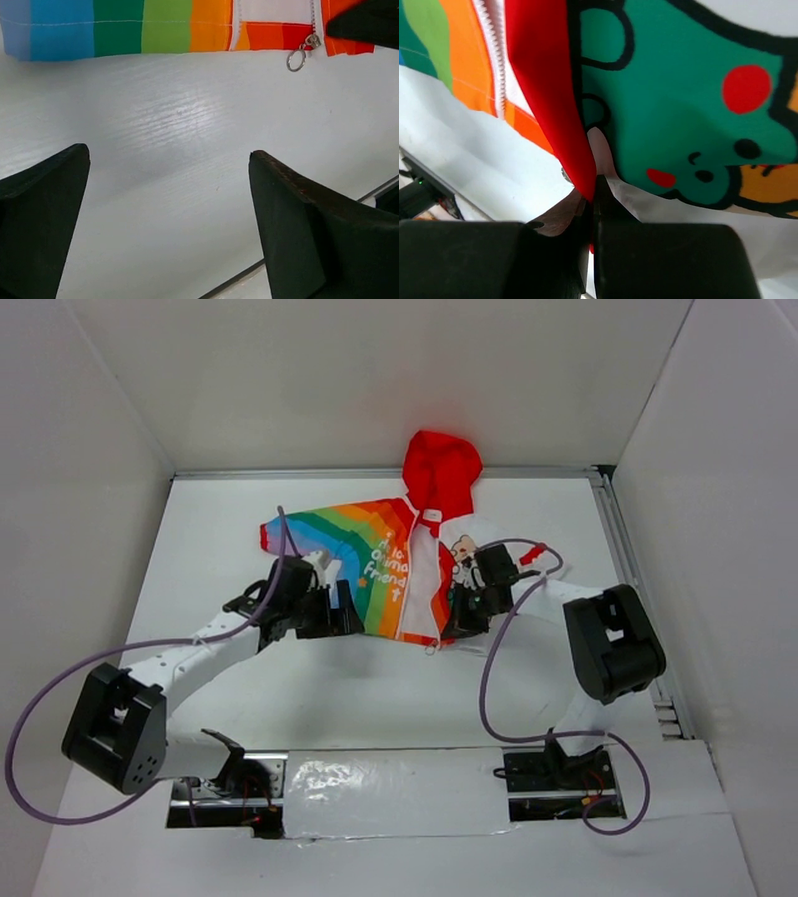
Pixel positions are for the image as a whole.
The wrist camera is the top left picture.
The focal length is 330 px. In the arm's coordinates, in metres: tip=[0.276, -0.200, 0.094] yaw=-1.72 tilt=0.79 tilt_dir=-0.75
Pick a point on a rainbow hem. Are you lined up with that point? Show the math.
Rainbow hem: at (114, 6)
Where the gripper would land, going straight down: (109, 114)
Error right in the image ≈ 0.002 m
Error up in the image ≈ 0.068 m
Image right, in the arm's axes = (cos(yaw), sin(yaw)) = (cos(-1.72), sin(-1.72)) = (-0.149, -0.989)
Image up, in the arm's axes = (-sin(yaw), cos(yaw)) = (0.989, -0.149)
Move = error right × image right + error up × image up = 0.002 × (-0.149, -0.989) + 0.068 × (0.989, -0.149) = (0.067, -0.012) m
New position = tip + move = (0.276, -0.200) + (0.067, -0.012) = (0.343, -0.212) m
Length of the move = √(0.067² + (-0.012)²) = 0.068 m
Lined up (within 0.02 m)? 0.068 ≥ 0.02, so no
